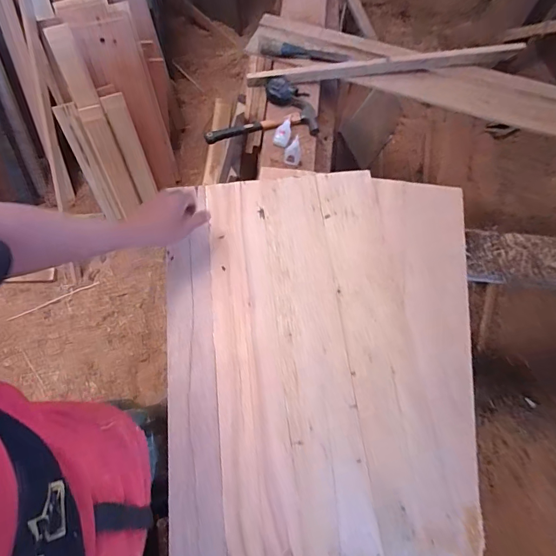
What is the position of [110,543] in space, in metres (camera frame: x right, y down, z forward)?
(-0.166, 0.263, 0.359)

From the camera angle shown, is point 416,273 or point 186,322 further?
point 416,273

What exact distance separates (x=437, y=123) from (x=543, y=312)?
828 millimetres

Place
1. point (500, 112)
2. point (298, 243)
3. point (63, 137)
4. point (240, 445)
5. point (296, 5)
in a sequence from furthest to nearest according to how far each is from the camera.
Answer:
1. point (63, 137)
2. point (296, 5)
3. point (500, 112)
4. point (298, 243)
5. point (240, 445)

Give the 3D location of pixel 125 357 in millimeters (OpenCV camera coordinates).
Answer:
(-611, 318, 1467)

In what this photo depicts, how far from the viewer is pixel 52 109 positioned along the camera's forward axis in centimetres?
136.6

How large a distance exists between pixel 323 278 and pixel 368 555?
414 mm

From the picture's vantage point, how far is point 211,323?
649mm

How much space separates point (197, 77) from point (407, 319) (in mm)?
1870

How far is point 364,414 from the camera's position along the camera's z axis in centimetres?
60.3

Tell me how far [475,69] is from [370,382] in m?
0.958

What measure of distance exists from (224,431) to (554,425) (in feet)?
4.189

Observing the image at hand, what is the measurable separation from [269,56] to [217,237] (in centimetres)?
69.2

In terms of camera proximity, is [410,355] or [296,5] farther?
[296,5]

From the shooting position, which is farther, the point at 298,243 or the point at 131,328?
the point at 131,328

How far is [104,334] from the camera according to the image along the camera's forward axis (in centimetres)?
148.9

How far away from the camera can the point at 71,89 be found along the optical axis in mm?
1333

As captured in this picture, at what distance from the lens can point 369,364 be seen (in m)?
0.642

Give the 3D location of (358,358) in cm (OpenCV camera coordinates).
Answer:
(13.0, 13.3, 64.6)

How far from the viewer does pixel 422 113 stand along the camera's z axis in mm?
1666

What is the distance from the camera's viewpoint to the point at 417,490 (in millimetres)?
558

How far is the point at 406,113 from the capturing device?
1673 millimetres

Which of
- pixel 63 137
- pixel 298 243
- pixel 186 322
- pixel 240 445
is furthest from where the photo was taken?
pixel 63 137
